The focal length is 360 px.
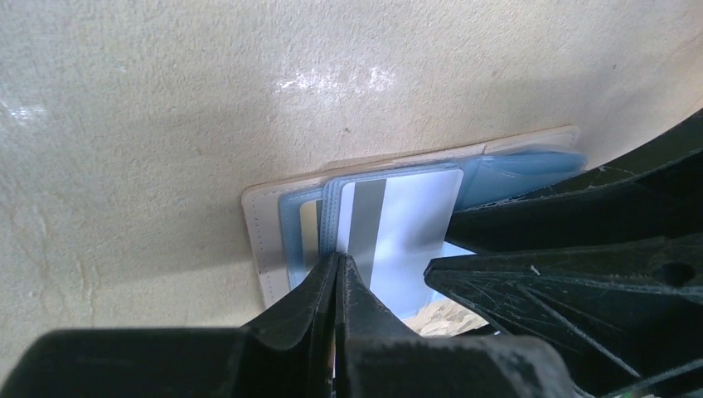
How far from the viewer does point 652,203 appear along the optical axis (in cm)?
13.1

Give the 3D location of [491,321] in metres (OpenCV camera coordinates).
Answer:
(0.055, 0.049, 0.147)

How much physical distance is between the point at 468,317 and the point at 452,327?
0.015m

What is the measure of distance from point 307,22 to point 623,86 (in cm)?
15.9

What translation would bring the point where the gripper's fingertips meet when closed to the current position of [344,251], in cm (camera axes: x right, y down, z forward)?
(0.3, -0.3, 0.4)

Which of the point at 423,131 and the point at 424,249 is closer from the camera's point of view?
the point at 423,131

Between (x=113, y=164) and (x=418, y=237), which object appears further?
(x=418, y=237)

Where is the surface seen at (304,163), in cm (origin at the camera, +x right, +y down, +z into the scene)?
(-1.9, -1.4, 12.6)

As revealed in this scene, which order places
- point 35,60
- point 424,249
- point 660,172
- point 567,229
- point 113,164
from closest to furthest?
1. point 35,60
2. point 113,164
3. point 660,172
4. point 567,229
5. point 424,249

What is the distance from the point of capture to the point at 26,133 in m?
0.088

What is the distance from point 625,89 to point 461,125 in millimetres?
95

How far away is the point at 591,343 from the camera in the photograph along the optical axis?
132 millimetres

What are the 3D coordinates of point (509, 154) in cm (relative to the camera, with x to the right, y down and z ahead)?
(7.1, -2.2, 16.4)

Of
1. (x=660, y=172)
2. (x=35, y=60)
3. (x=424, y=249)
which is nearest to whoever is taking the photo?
(x=35, y=60)

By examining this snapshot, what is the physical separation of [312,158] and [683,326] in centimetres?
13.4

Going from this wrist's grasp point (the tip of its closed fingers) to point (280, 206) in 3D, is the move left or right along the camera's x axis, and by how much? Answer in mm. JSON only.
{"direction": "left", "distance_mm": 20}

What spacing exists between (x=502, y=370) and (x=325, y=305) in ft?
0.211

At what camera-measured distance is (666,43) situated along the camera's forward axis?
6.36 inches

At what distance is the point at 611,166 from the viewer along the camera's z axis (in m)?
0.143

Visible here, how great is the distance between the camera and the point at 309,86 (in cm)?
11.0

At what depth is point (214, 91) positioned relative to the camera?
0.099 metres

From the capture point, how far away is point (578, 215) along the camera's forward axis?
0.144 metres

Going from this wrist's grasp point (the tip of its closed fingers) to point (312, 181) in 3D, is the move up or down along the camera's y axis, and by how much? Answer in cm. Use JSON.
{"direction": "up", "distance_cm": 3.2}

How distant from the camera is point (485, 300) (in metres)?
0.143

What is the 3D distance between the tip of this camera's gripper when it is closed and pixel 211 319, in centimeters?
6.3

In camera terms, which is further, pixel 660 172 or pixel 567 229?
pixel 567 229

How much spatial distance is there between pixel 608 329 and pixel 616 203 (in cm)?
4.7
